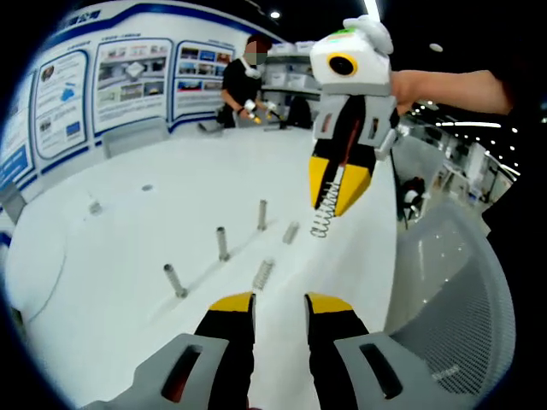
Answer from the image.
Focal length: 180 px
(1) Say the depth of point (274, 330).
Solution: 17.7 cm
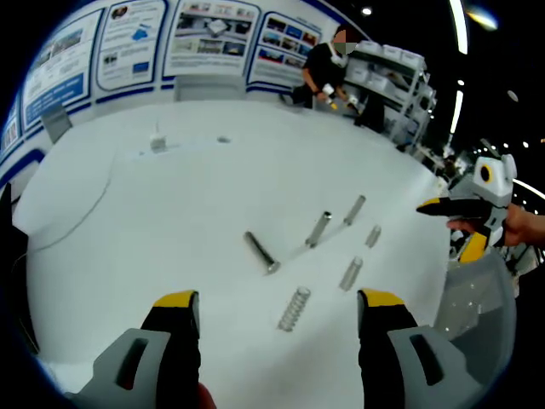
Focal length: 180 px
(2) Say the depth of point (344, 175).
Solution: 44.1 cm
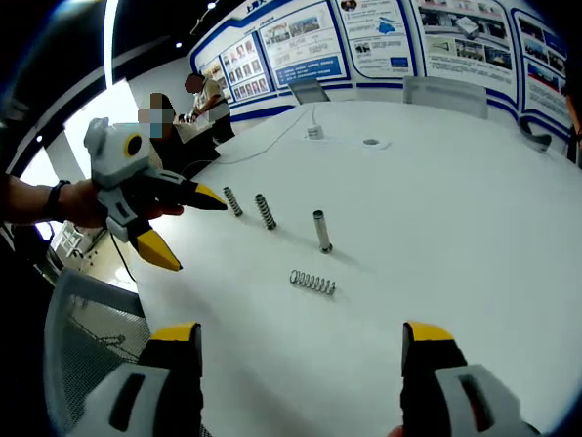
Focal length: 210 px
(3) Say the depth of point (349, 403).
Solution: 11.2 cm
